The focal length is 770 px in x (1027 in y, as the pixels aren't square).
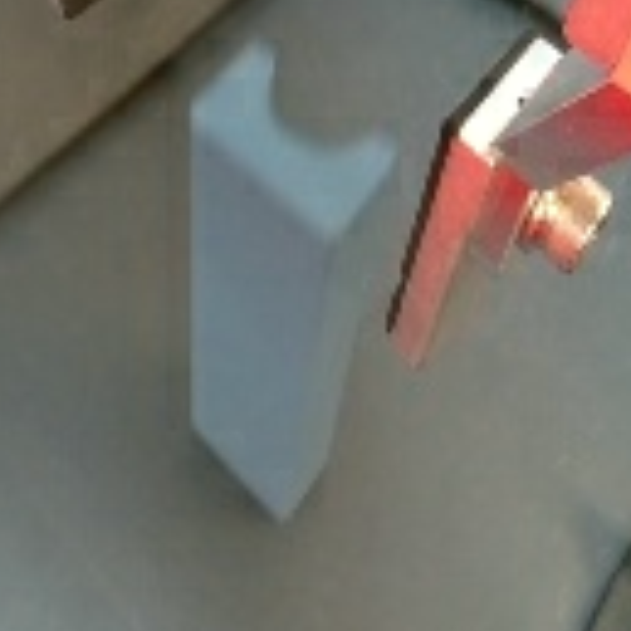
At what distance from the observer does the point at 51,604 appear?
20.8 centimetres

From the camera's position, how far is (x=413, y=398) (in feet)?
0.83

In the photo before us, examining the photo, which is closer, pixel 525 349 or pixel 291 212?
pixel 291 212

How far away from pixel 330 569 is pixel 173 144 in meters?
0.14

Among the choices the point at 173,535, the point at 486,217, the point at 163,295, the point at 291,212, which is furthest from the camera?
the point at 163,295

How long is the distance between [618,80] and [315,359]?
0.09 metres

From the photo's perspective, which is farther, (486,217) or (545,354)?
(545,354)

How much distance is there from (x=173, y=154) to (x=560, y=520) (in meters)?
0.16

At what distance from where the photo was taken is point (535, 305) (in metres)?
0.28

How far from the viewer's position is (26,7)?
259 millimetres

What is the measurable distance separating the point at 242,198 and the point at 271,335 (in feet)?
0.10

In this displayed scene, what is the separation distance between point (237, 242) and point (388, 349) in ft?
0.33

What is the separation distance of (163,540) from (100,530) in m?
0.02

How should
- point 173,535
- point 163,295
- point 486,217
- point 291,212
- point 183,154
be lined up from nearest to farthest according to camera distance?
point 486,217, point 291,212, point 173,535, point 163,295, point 183,154

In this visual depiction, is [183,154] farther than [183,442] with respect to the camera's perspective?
Yes

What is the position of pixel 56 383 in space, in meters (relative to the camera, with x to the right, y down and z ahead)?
(-0.083, 0.017, 0.238)

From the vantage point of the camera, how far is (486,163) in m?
0.11

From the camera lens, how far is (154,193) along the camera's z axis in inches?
10.89

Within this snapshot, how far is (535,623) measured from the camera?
0.743 ft

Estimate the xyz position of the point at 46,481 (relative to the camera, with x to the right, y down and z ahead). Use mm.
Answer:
(-81, 38, 223)

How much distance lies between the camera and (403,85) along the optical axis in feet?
1.04

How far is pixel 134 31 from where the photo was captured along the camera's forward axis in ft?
0.94

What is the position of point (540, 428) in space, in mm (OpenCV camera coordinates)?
(69, 26, 255)
